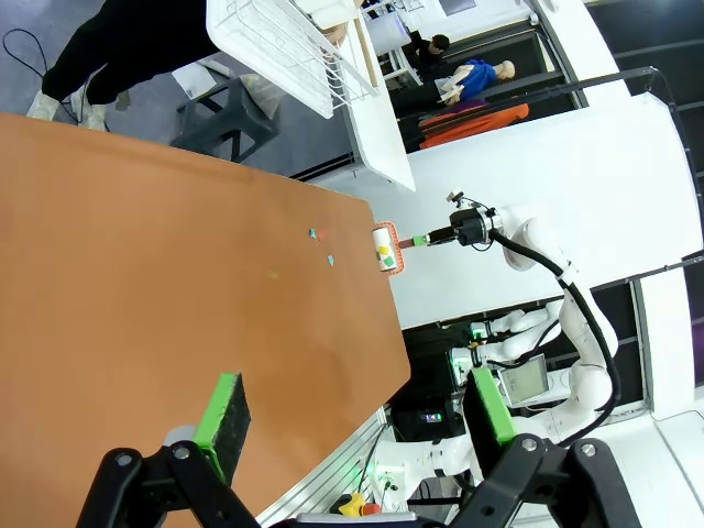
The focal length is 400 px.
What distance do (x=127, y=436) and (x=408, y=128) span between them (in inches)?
102.95

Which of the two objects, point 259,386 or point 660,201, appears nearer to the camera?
point 259,386

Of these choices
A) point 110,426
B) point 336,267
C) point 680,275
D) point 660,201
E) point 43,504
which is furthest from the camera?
point 680,275

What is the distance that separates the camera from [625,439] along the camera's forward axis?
2.710 metres

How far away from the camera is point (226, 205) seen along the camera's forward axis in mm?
626

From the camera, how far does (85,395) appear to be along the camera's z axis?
0.335 meters

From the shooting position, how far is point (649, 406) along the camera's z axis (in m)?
2.901

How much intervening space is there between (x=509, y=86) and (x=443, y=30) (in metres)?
0.946

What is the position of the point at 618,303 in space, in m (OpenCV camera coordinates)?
(2.444, 0.303, 3.077)

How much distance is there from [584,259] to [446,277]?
84.2 centimetres

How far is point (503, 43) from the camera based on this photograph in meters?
3.074

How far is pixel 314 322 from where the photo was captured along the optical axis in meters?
0.791

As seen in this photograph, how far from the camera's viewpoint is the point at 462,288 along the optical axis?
216.8 cm

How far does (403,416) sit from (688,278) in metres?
2.766

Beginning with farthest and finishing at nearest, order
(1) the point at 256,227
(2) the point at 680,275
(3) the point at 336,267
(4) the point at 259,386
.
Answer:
(2) the point at 680,275
(3) the point at 336,267
(1) the point at 256,227
(4) the point at 259,386

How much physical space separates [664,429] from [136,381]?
3.938 metres

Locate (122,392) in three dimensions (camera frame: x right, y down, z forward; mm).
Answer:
(-255, 136, 380)

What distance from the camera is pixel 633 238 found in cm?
192.5

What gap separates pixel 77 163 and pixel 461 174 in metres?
2.112

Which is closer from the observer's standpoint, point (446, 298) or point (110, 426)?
point (110, 426)

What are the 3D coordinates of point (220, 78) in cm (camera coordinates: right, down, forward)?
(-67.2, -98.0, 180.9)

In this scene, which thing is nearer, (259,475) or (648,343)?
(259,475)

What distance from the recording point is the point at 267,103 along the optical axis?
1469mm
